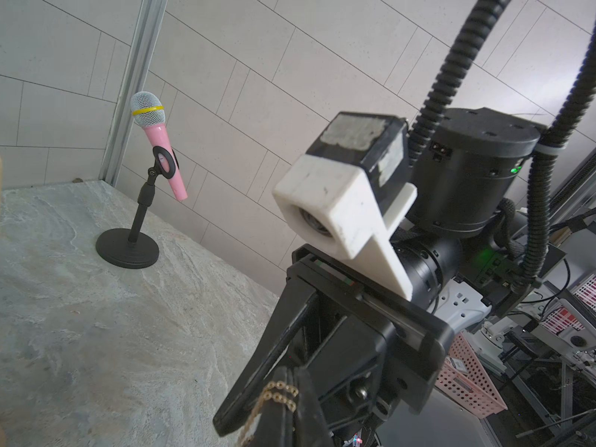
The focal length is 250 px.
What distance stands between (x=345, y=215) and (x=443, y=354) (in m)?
0.084

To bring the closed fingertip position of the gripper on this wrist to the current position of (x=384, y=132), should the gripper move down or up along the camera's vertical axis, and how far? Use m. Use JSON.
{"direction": "up", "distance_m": 0.085}

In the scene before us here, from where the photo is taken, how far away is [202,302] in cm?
51.3

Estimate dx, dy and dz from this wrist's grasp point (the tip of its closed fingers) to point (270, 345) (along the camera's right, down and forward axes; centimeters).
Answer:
(-1.3, 0.6, 3.5)

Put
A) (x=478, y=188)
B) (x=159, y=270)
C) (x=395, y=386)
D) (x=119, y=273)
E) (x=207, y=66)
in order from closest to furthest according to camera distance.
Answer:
(x=395, y=386), (x=478, y=188), (x=119, y=273), (x=159, y=270), (x=207, y=66)

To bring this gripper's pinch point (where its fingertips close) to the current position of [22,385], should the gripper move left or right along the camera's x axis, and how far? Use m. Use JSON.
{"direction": "left", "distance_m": 0.305}

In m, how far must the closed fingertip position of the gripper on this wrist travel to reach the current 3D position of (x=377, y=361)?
0.044

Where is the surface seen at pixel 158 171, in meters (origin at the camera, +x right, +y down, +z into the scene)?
(-0.258, -0.088, 0.460)

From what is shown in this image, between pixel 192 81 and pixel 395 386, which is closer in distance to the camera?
pixel 395 386

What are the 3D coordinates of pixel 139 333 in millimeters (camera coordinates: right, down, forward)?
(-252, 163, 387)

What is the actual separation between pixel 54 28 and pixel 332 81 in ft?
1.712

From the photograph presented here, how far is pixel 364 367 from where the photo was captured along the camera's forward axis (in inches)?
4.40

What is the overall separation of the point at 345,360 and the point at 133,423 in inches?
13.16

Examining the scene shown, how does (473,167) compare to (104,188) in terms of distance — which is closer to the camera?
(473,167)

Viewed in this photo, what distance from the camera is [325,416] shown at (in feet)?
0.423

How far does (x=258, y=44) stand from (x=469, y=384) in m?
0.936

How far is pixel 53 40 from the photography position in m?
0.456

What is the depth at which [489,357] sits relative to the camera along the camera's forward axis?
90.3 centimetres

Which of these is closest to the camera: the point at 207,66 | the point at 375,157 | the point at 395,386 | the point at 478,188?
the point at 375,157

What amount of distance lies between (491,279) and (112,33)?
77.0cm

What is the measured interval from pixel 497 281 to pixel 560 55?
57.7 centimetres

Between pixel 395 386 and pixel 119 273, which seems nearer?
pixel 395 386

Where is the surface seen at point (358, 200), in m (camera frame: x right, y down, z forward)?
(0.021, -0.007, 0.087)

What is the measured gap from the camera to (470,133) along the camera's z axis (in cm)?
14.5

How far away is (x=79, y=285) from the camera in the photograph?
390 mm

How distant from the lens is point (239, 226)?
0.698 meters

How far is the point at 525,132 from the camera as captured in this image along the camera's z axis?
0.489ft
